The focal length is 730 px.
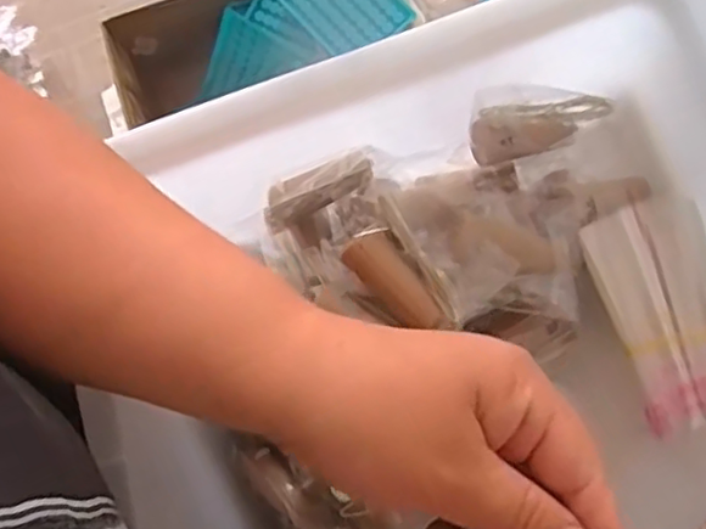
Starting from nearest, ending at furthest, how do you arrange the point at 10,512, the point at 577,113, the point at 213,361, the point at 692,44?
1. the point at 10,512
2. the point at 213,361
3. the point at 692,44
4. the point at 577,113

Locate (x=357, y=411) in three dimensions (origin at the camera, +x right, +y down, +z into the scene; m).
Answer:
(0.002, 0.044, 0.220)

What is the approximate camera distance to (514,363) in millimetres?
234

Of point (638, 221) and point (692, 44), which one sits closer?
point (692, 44)

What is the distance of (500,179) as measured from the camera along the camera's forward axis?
1.143 feet

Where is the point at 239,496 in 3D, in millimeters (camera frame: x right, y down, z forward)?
(-57, 118, 381)

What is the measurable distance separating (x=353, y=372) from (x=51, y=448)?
3.66 inches

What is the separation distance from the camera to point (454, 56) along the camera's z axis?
0.973 ft

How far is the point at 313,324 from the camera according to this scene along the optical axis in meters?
0.239

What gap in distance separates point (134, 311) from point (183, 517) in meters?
0.169

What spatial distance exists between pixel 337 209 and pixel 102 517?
0.594 feet

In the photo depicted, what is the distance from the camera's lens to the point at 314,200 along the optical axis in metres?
0.338

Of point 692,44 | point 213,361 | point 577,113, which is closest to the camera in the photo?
point 213,361

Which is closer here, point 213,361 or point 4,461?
point 4,461

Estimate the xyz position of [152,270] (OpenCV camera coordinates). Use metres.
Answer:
(-0.064, 0.002, 0.243)

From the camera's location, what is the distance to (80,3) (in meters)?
0.946

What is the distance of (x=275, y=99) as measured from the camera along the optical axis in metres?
0.306

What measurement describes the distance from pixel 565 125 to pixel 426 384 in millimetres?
168

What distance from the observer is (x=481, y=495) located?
22.1cm

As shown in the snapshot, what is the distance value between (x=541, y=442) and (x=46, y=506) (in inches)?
5.84

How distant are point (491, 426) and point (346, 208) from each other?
0.165 metres

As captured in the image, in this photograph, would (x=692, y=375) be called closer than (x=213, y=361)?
No

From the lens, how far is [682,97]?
0.313 meters
